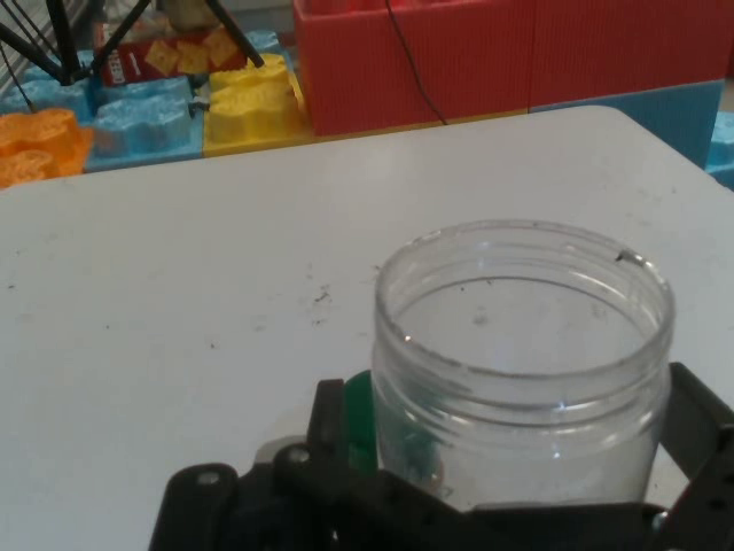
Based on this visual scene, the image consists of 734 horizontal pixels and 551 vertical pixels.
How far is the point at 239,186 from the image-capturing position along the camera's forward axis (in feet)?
1.92

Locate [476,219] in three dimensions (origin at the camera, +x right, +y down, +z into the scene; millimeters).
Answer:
(79, -40, 516)

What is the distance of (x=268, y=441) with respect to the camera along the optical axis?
13.67 inches

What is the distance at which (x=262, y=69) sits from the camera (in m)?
1.03

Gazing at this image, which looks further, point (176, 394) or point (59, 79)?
point (59, 79)

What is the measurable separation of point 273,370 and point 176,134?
57.8cm

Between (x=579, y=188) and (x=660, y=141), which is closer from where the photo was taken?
(x=579, y=188)

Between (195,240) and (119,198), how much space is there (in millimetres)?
107

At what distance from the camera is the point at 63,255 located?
1.664 ft

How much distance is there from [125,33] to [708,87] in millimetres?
799

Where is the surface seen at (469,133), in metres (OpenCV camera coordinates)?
(0.092, -0.131, 0.648)

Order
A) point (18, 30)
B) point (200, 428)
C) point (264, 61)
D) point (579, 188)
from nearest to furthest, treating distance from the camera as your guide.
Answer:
point (200, 428)
point (579, 188)
point (264, 61)
point (18, 30)

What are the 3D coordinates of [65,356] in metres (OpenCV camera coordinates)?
(-0.179, 0.049, 0.412)

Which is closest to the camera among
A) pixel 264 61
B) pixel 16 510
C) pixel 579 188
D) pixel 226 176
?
pixel 16 510

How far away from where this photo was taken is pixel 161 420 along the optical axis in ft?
1.19

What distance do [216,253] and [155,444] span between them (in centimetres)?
17.9

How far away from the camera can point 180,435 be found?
0.35 meters

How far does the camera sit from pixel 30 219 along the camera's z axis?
0.56 m

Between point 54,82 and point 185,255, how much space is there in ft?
2.13

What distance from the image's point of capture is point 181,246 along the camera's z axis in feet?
1.67

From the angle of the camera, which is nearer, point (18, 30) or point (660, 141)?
point (660, 141)

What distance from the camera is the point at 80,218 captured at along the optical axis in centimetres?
55.4

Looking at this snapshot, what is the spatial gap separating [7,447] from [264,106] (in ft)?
2.07
